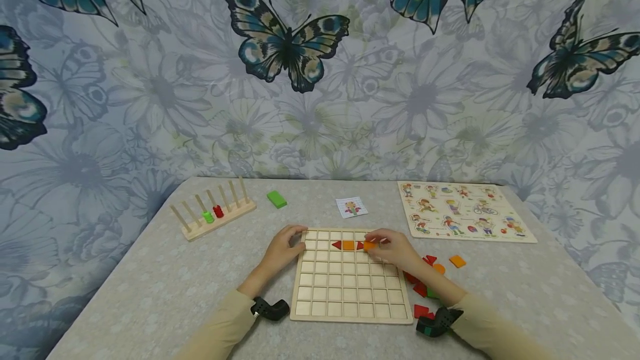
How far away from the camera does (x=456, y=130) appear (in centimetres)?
60.9

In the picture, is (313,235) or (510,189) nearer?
(313,235)

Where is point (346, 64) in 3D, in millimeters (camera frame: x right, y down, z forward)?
(42, -271, 512)

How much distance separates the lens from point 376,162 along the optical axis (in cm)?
70.2

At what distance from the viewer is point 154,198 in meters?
0.641

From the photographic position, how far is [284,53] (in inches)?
19.57

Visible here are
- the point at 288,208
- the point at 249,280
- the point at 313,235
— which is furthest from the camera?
the point at 288,208

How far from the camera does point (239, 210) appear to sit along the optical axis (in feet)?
2.054

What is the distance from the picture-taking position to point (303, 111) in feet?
1.875

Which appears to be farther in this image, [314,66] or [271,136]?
[271,136]

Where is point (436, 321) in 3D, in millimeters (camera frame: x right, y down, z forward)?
(178, 260, 391)

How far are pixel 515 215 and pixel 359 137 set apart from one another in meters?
0.462

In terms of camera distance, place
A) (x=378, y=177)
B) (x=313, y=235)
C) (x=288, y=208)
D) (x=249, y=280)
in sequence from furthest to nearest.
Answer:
(x=378, y=177)
(x=288, y=208)
(x=313, y=235)
(x=249, y=280)

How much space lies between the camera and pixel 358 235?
1.881 ft

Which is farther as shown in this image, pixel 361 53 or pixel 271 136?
pixel 271 136

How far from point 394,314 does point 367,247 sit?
0.141m

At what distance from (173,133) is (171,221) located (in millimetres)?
255

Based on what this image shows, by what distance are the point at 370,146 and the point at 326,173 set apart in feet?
0.546

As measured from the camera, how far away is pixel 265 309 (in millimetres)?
411

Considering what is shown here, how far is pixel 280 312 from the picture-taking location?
414 millimetres

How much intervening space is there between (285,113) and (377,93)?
0.229 metres

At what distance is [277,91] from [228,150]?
0.231 metres

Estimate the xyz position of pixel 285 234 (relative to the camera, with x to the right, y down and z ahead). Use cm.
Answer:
(-9.0, 13.4, 52.0)
